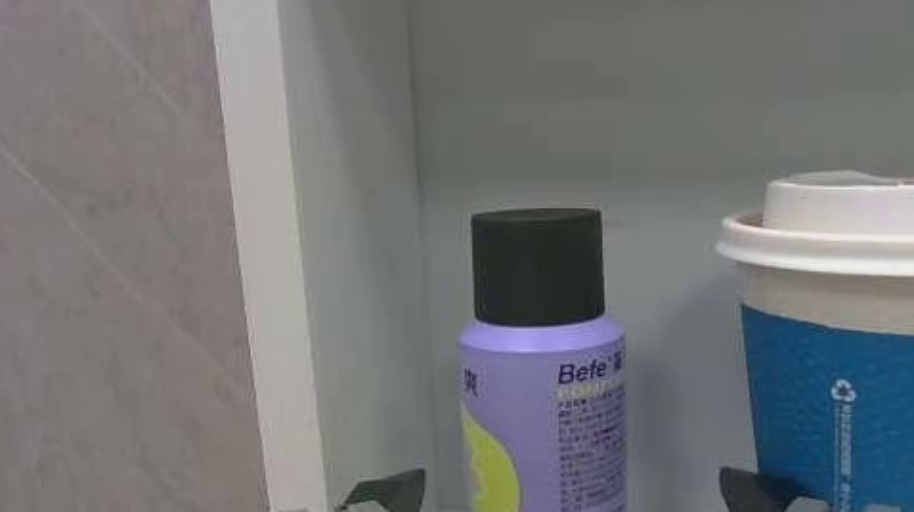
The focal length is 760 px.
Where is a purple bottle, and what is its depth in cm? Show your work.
Location: (544, 415)
Endpoints: (464, 381), (622, 379)
Span in the image = √((622 − 464)² + (381 − 379)²) = 158 px
Actual span ≈ 4.0 cm
Distance from the camera = focal length × actual span / span in the image = 760 × 4.0 / 158 = 19.2 cm
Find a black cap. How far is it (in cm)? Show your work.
Location: (536, 256)
Endpoints: (472, 269), (600, 265)
Span in the image = √((600 − 472)² + (269 − 265)²) = 128 px
Actual span ≈ 3.2 cm
Distance from the camera = focal length × actual span / span in the image = 760 × 3.2 / 128 = 19.0 cm
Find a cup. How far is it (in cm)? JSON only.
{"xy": [913, 304], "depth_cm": 15.9}
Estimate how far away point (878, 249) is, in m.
0.157
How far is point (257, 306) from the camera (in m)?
0.187
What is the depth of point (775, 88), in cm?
24.5
